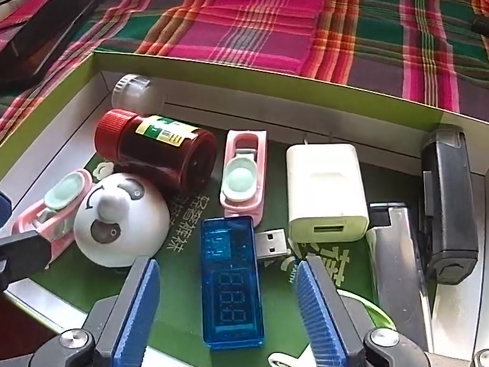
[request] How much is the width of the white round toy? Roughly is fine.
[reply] around 40 millimetres
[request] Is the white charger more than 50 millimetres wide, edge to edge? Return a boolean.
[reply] false
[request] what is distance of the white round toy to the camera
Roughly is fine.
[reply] around 154 millimetres
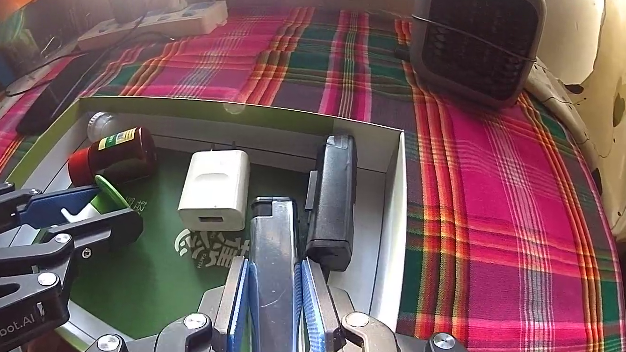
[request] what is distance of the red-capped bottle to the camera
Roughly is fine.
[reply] around 152 millimetres
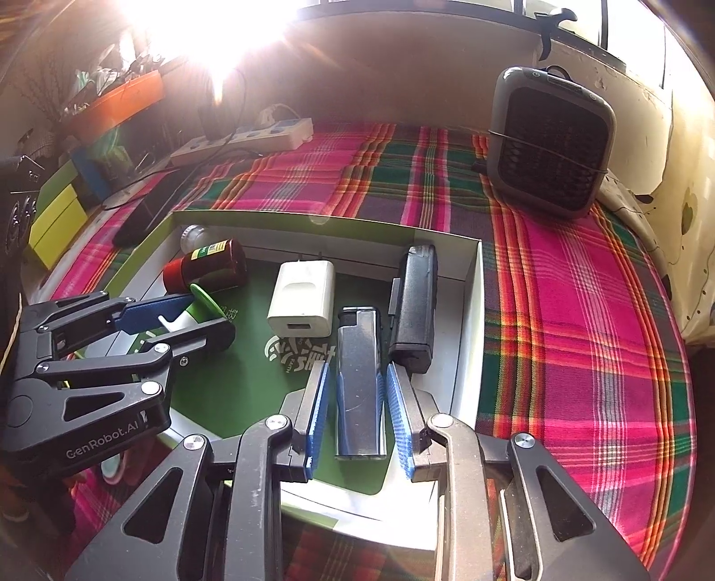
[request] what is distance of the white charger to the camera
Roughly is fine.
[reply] around 141 millimetres
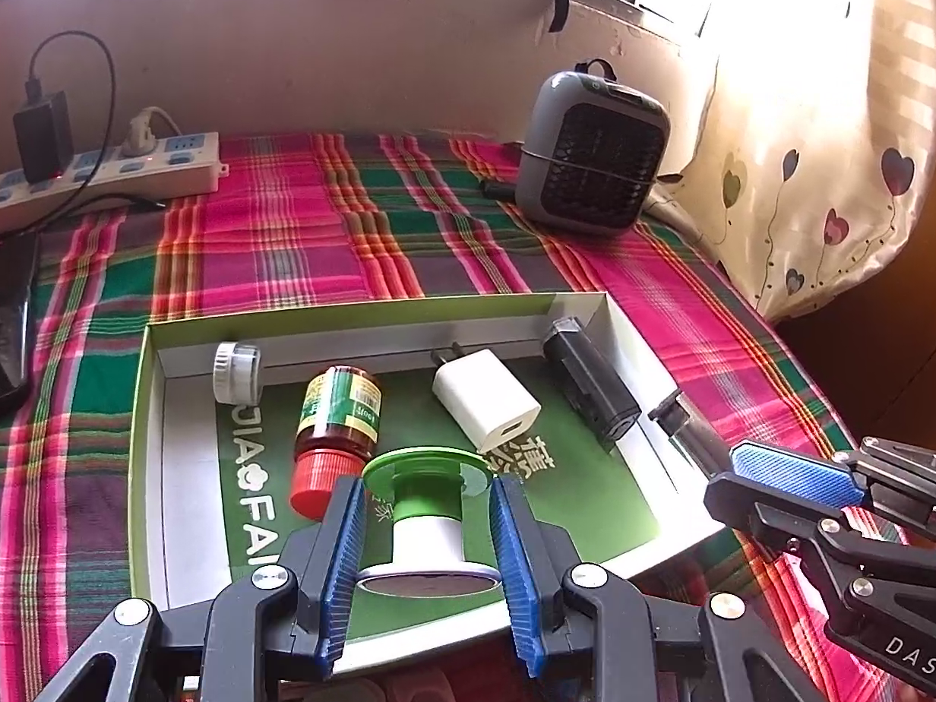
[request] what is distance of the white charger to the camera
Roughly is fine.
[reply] around 205 millimetres
